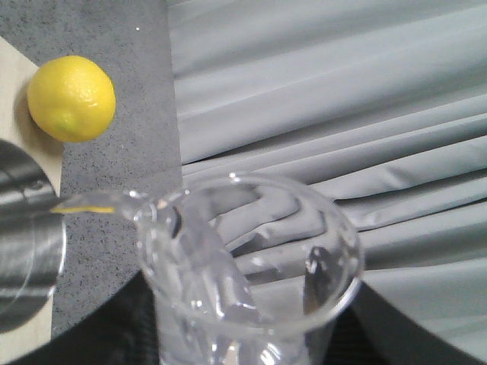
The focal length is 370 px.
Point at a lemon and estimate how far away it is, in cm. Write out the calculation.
Pixel: (70, 91)
Opposite edges: (71, 55), (71, 141)
Apparent span = 141 - 55 = 86 px
Real span: about 6.9 cm
Distance = focal length * real span / apparent span = 370 * 6.9 / 86 = 29.7 cm
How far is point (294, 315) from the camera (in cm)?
9.8
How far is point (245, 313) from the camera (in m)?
0.093
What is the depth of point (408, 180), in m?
0.560
